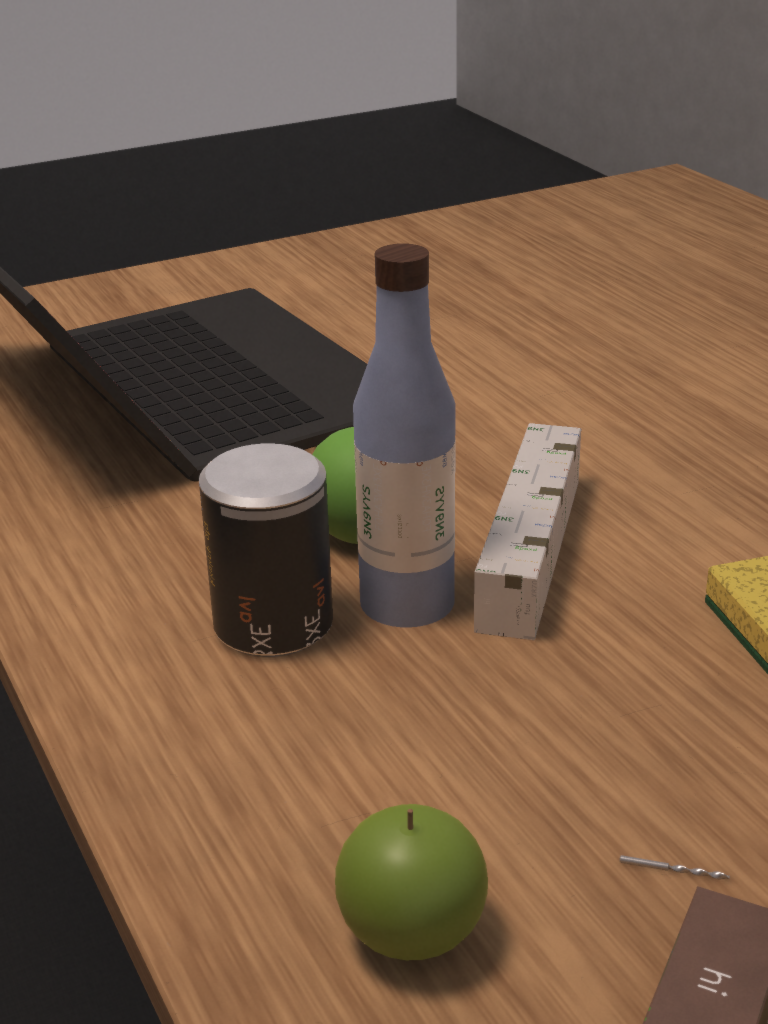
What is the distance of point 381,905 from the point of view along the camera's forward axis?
611mm

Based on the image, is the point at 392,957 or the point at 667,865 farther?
the point at 667,865

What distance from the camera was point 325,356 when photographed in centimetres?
119.7

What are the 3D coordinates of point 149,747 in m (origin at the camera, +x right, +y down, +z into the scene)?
(-0.129, 0.130, 0.777)

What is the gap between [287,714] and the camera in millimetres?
800

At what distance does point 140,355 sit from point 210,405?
12.2cm

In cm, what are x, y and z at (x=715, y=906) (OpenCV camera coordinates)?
(14.5, 17.2, 61.7)

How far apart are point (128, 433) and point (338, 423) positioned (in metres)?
0.167

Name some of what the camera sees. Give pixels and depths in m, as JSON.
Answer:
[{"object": "laptop", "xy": [209, 373], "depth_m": 1.170}, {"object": "can", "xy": [267, 548], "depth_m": 0.804}]

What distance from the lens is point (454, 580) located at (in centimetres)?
88.7

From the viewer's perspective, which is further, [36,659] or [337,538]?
[337,538]

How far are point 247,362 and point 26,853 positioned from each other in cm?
108.2

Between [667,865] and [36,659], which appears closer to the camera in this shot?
[667,865]

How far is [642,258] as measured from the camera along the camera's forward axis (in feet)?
4.650

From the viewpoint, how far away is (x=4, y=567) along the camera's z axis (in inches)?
37.04

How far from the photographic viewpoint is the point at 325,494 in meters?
0.822

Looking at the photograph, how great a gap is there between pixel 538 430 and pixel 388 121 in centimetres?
453.0

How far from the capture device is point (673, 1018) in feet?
1.857
